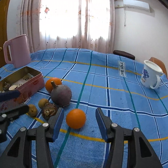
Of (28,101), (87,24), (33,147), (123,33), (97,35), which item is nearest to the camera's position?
(33,147)

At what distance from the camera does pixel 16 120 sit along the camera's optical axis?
121mm

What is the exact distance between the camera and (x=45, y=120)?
13.9cm

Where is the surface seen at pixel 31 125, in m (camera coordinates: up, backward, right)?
(-0.085, -0.122, -0.110)

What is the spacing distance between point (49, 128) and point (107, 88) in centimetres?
20.6

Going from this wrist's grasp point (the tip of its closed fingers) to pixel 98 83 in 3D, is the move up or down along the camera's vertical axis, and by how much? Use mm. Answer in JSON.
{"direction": "up", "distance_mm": 47}

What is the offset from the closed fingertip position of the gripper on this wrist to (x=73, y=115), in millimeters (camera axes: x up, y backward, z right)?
(-10, -3, -11)

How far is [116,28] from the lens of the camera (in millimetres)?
1847

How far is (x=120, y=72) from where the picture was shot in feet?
1.111

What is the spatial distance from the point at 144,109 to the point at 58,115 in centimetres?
22.1

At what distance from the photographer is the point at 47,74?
0.295 m

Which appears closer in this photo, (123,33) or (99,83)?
(99,83)

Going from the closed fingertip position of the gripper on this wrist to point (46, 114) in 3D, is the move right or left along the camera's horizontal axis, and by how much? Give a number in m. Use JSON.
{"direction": "left", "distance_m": 0.063}

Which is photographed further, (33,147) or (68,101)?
(68,101)

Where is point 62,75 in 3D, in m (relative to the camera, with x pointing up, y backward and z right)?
(0.034, -0.292, -0.081)

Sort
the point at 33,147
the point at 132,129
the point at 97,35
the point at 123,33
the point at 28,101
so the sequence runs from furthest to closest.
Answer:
the point at 123,33 > the point at 97,35 > the point at 28,101 > the point at 132,129 > the point at 33,147

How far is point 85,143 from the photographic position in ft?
0.358

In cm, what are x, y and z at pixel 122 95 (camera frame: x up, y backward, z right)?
(-3.1, -21.2, 11.3)

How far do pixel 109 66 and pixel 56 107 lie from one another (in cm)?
30.1

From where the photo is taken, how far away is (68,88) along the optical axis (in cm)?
17.1

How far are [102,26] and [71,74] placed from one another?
6.474 ft

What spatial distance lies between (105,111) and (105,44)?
211.3 cm

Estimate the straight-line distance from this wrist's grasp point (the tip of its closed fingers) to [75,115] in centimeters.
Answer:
1.2

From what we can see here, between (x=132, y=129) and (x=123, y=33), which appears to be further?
(x=123, y=33)

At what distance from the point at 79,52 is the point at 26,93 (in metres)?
0.333

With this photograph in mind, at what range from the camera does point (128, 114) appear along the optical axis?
0.512 ft

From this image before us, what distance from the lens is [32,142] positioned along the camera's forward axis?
0.092 meters
